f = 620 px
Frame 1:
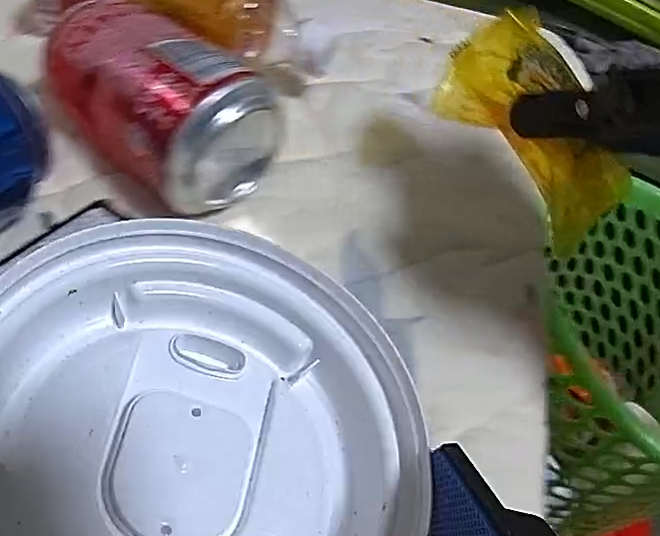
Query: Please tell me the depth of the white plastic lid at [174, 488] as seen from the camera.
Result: 10.5 cm
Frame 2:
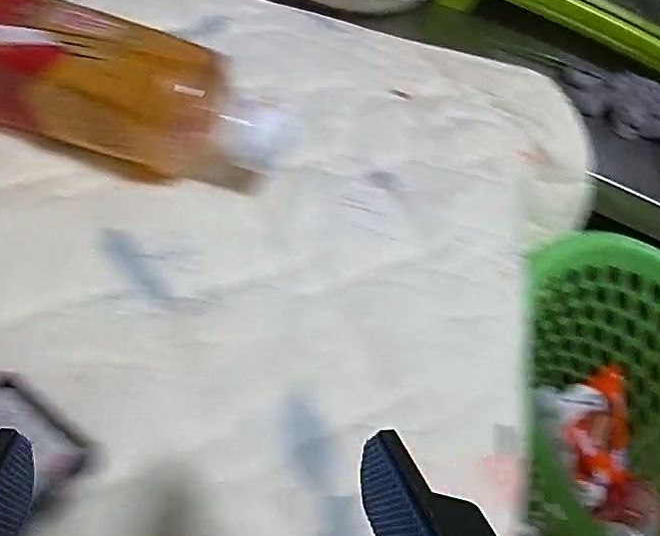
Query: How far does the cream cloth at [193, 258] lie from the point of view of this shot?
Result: 26.3 cm
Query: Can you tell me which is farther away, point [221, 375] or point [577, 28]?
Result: point [577, 28]
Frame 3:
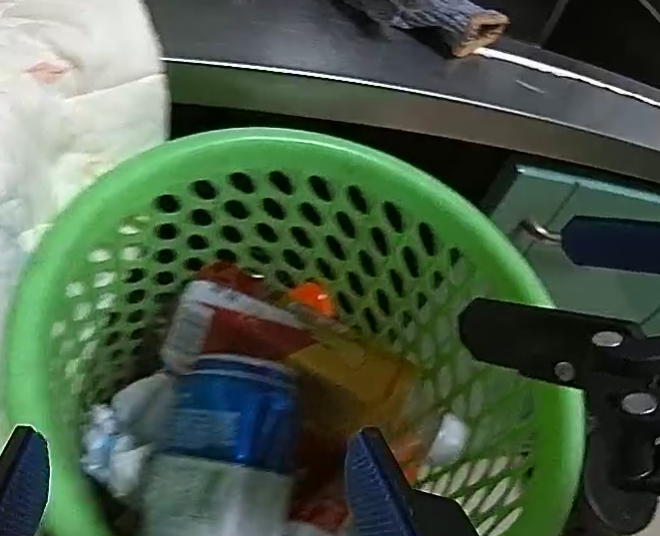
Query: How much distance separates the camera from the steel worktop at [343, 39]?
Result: 36.4 cm
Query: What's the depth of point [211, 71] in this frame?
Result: 31.4 cm
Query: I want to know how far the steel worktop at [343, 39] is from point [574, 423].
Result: 25.5 cm
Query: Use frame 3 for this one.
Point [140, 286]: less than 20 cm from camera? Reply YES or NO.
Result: NO
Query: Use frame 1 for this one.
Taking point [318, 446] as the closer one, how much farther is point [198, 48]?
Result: 11.6 cm
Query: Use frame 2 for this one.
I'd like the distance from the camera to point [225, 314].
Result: 24.7 cm
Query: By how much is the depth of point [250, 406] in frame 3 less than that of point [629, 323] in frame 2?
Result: 19.7 cm
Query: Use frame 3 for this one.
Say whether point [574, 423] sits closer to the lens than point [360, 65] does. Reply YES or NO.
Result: YES
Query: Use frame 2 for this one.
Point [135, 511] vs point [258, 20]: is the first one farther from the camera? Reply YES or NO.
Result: NO
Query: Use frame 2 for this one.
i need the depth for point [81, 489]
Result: 18.4 cm
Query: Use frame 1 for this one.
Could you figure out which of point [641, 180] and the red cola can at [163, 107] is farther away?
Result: point [641, 180]
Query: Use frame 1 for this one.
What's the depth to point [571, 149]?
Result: 22.8 cm
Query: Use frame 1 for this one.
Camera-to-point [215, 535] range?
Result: 10.3 cm
